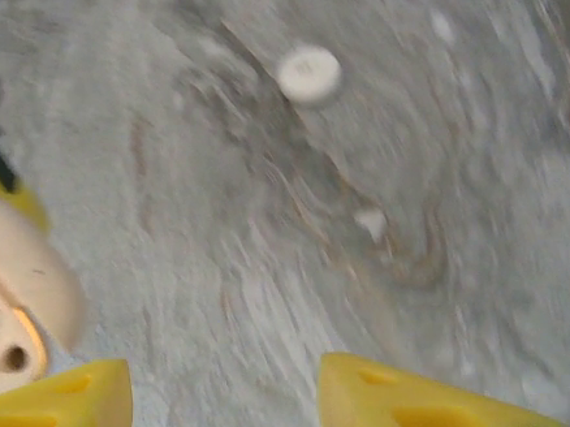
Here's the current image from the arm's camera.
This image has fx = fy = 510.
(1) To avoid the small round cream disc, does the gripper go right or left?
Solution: left
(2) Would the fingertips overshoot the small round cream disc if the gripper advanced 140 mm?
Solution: No.
